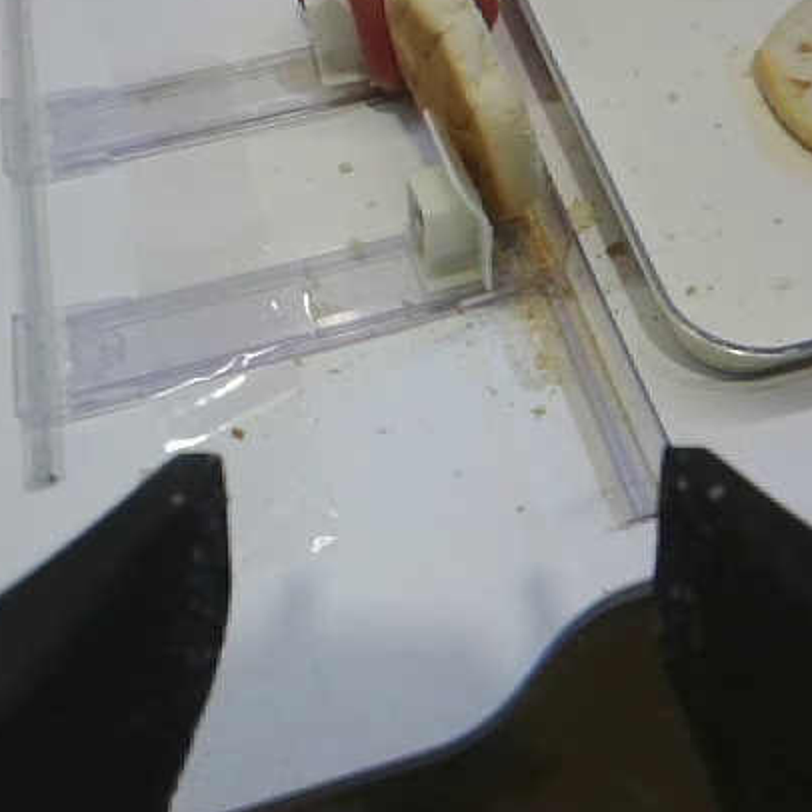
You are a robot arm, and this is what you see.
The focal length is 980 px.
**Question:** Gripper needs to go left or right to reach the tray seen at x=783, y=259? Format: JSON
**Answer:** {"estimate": "right"}

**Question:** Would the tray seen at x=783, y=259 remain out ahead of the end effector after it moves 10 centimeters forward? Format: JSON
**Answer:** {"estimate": true}

